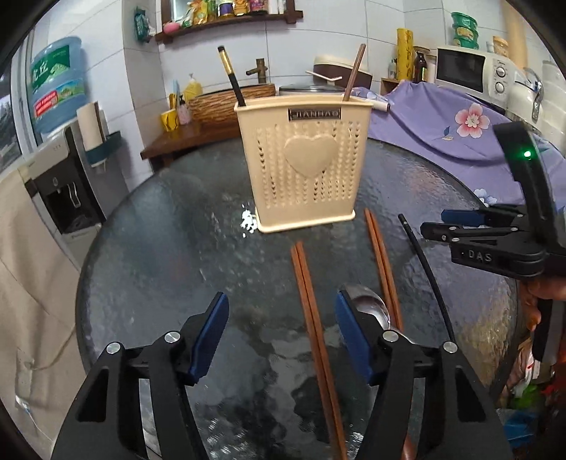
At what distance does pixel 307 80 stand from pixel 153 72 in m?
0.841

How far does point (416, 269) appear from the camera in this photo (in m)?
0.219

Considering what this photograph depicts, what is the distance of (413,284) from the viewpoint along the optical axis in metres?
0.204

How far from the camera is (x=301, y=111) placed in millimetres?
180

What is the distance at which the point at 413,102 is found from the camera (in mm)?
750

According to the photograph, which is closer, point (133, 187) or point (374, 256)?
point (374, 256)

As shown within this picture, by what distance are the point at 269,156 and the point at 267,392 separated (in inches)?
8.54

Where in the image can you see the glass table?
(148, 247)

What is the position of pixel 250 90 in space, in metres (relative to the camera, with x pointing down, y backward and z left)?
(-0.550, -0.672, 0.118)

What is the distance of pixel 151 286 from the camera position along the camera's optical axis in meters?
0.223

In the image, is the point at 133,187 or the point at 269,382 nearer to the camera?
the point at 269,382

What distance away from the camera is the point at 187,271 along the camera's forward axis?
24.0cm

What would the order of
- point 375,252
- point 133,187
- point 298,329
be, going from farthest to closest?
point 133,187 → point 375,252 → point 298,329

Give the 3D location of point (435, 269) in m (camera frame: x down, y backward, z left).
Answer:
(0.038, -0.215, -0.186)

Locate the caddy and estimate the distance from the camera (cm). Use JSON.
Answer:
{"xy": [304, 159], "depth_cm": 21.6}

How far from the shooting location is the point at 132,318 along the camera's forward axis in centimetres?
19.1

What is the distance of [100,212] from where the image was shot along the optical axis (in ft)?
2.068

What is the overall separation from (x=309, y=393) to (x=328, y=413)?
0.024 m

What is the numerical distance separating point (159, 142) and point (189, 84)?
0.410 meters
